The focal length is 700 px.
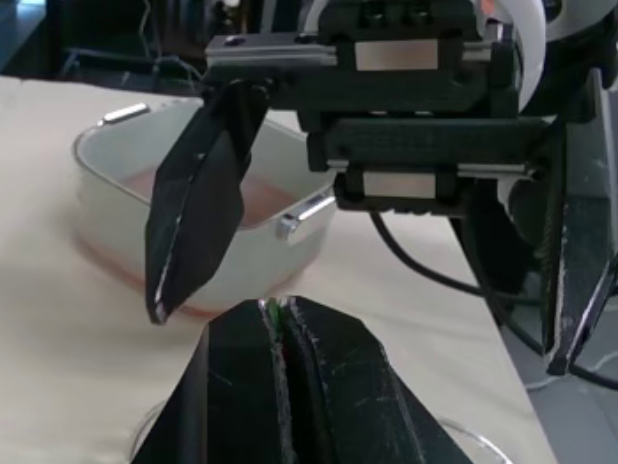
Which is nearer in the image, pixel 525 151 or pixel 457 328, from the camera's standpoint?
pixel 525 151

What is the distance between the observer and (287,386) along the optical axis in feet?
0.24

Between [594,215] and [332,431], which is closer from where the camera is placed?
[332,431]

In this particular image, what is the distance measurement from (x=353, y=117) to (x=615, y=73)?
15.5 centimetres

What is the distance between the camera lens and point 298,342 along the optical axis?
7.9 cm

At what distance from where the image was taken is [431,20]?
0.16m

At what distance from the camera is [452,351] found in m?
0.45

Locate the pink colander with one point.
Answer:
(123,211)

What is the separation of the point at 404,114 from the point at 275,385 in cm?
12.0

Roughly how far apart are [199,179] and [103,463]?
21.4cm

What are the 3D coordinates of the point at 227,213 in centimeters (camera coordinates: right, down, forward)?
(-2.1, -0.5, 18.0)

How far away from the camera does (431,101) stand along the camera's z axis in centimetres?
17.2

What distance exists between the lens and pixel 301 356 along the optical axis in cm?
7.7

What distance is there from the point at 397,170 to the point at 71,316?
28.0cm

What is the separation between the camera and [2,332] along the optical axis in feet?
1.25

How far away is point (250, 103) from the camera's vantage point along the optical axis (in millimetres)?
181

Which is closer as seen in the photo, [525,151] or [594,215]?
[594,215]

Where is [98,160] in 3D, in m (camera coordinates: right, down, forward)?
(-0.138, -0.047, 0.454)
